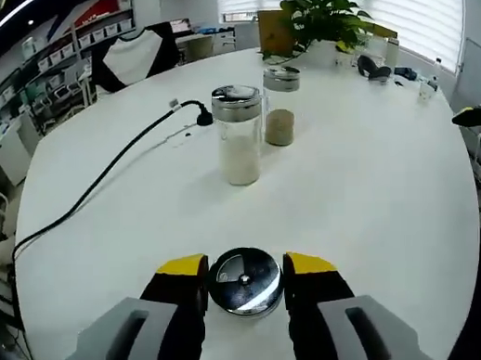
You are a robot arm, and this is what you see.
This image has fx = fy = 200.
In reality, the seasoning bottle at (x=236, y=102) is 47 millimeters wide.
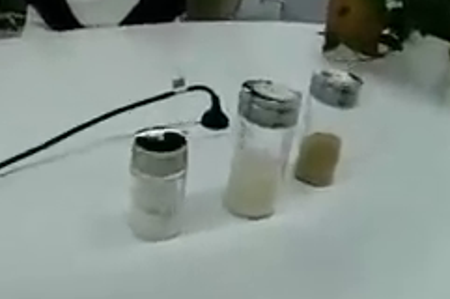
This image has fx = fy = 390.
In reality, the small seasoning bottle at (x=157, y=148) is 42 millimeters wide.
